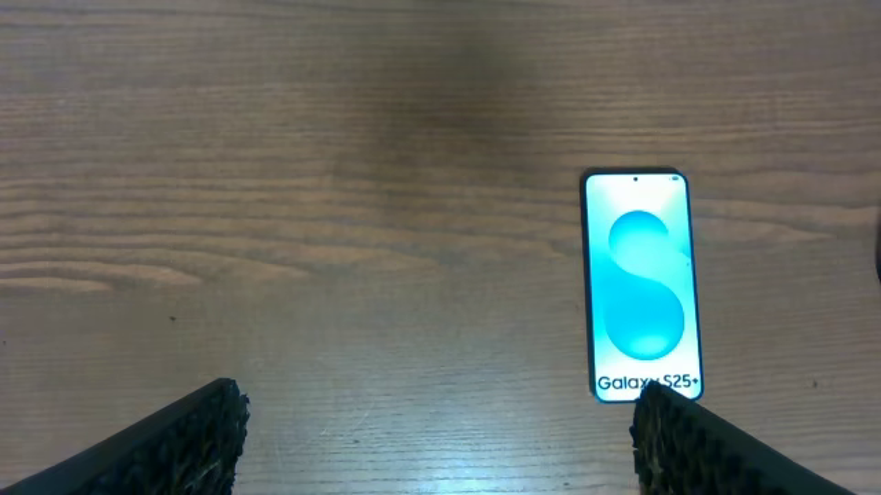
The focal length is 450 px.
Input: How far forward until the jaws are level with the phone?
Output: 0.193 meters
Input: Compute the lateral displacement of the phone from the center of the fingertips.
Output: 0.135 meters to the right
